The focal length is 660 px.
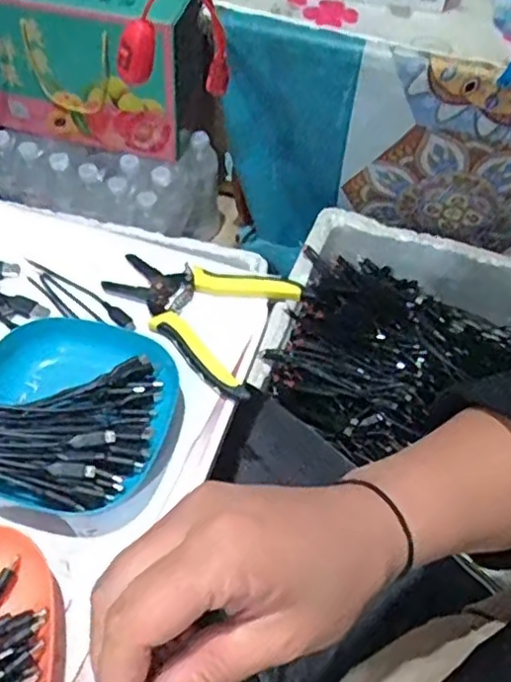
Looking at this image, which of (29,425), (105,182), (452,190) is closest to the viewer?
(29,425)

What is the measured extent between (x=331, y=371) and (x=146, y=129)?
1.653ft

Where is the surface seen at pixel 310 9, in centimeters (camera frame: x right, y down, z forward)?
(6.6, -39.2, 76.0)

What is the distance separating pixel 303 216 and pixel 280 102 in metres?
0.180

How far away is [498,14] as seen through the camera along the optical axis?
30.15 inches

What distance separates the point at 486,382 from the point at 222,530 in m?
0.634

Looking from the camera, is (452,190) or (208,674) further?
(452,190)

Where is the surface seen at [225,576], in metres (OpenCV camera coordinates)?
(-0.010, 0.079, 0.225)

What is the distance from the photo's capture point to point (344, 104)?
2.573 ft

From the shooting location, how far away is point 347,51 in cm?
71.8

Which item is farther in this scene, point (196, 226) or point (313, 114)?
point (196, 226)

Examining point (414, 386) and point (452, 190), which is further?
point (452, 190)

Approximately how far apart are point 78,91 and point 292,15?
382mm

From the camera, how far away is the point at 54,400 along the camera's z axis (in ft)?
1.487

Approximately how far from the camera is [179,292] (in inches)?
20.74

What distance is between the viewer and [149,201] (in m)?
1.002

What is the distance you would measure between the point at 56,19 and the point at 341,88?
42.2cm

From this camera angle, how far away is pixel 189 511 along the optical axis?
25.3 centimetres

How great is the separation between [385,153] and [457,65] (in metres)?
0.147

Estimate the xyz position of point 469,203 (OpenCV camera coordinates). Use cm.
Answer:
(28.0, -18.1, 85.9)

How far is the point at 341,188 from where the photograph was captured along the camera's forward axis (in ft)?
2.949

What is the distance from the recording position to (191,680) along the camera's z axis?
23.2cm

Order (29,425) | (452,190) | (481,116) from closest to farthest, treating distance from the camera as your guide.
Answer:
(29,425)
(481,116)
(452,190)
